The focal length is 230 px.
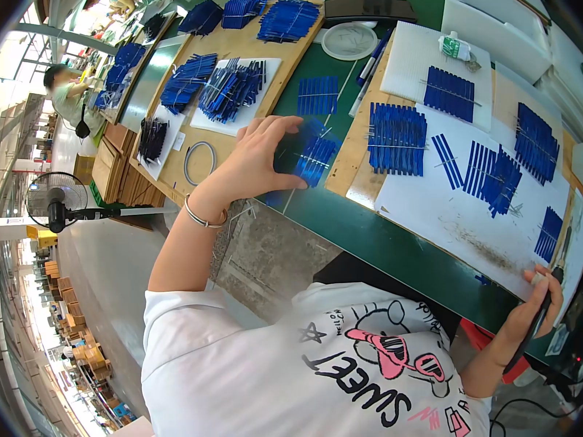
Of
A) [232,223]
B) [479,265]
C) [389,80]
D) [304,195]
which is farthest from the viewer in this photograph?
[232,223]

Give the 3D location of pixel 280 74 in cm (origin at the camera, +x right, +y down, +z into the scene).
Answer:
(-1.8, -23.8, 31.5)

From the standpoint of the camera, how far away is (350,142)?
269 mm

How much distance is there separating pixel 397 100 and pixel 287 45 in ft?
0.75

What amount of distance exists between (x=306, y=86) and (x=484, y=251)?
349 mm

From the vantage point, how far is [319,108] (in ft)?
1.01

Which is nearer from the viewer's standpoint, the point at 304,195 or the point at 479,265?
the point at 479,265

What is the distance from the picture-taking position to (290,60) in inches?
12.24

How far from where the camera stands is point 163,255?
26.8 centimetres

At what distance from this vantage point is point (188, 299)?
0.839ft

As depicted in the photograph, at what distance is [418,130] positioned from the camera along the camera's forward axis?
22.7cm

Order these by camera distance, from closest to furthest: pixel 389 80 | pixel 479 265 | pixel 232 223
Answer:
pixel 479 265
pixel 389 80
pixel 232 223

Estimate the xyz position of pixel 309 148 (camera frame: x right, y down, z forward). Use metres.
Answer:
(0.026, -0.101, 0.313)

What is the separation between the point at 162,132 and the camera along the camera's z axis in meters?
0.42

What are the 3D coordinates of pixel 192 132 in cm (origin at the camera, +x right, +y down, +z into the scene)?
(-20.7, -18.0, 41.2)

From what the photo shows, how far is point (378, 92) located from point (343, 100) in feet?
0.20

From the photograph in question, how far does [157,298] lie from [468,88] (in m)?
0.50

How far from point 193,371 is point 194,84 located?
488 millimetres

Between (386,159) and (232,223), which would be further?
(232,223)

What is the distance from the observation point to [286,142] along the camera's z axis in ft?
1.08

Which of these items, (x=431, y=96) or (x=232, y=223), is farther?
(x=232, y=223)

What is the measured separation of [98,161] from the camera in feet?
3.92

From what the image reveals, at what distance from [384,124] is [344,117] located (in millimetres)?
68
